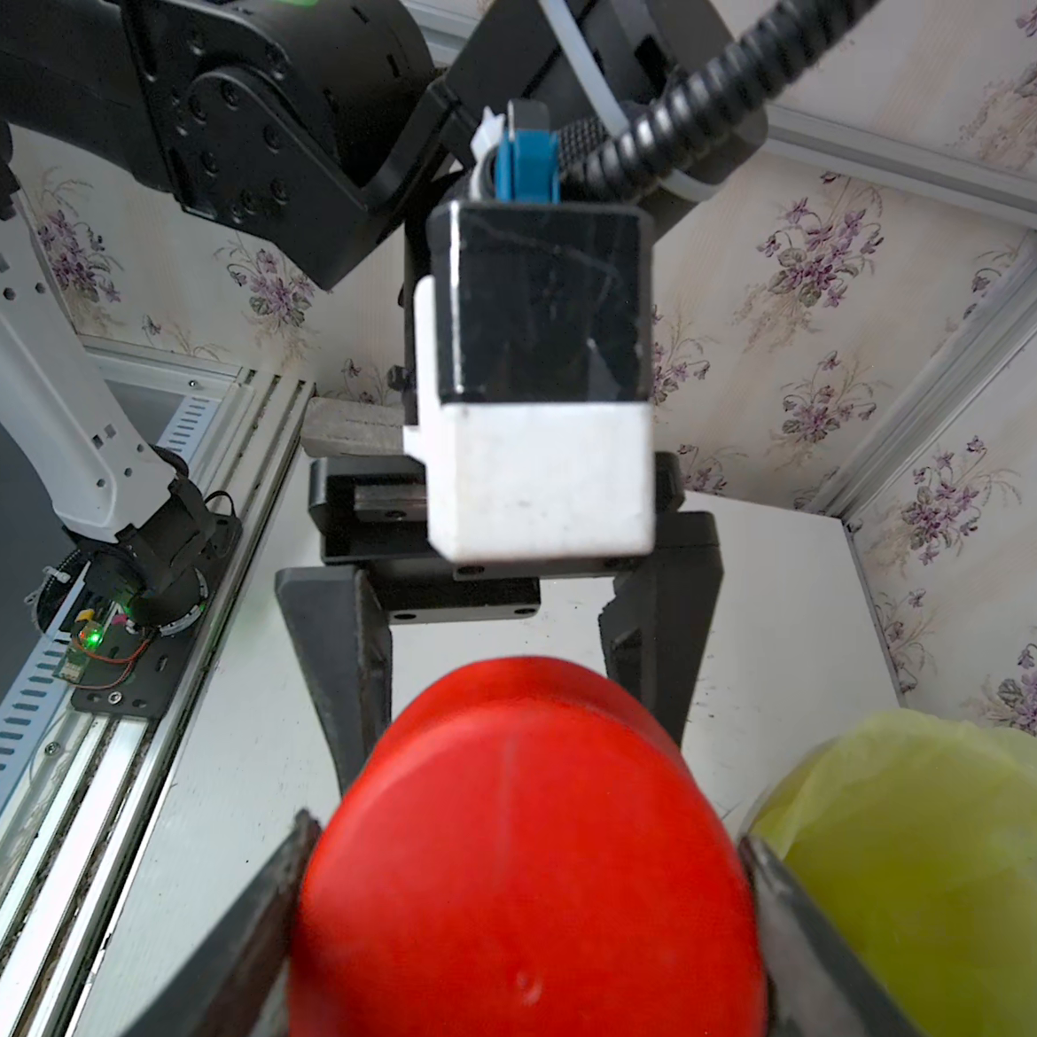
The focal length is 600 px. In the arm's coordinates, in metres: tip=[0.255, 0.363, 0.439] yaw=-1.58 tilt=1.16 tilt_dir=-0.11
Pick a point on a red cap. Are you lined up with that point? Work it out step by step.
Red cap: pixel (523, 917)
Where the gripper would land if it went straight down: (530, 869)
Error right in the image ~ -0.006 m
Error up in the image ~ -0.009 m
Image right, in the arm's axes = (cos(yaw), sin(yaw)) = (cos(-1.58), sin(-1.58)) = (-0.009, -1.000)
Image up, in the arm's axes = (-sin(yaw), cos(yaw)) = (1.000, -0.009)
Move = error right * image right + error up * image up = -0.006 * (-0.009, -1.000) + (-0.009) * (1.000, -0.009) = (-0.009, 0.006) m
Goal = tip + move = (0.255, 0.363) + (-0.009, 0.006) = (0.246, 0.369) m
Distance to move = sqrt((-0.009)**2 + 0.006**2) = 0.011 m
Lined up (within 0.02 m)? 0.011 < 0.02, so yes
